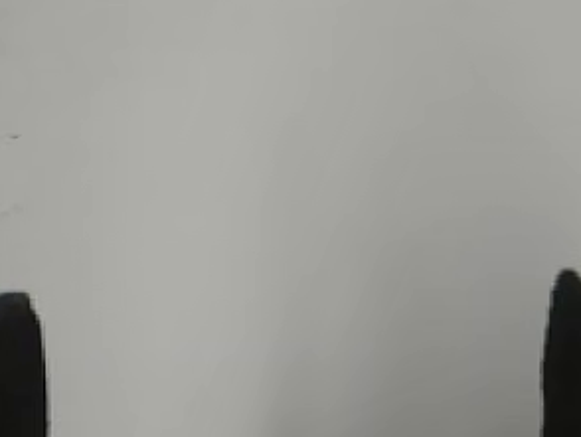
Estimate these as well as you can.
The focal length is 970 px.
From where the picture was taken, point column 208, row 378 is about 13 inches away.
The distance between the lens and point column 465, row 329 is 14 inches.
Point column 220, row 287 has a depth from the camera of 14 inches.
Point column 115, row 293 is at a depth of 14 inches.
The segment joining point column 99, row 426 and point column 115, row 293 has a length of 2 inches.
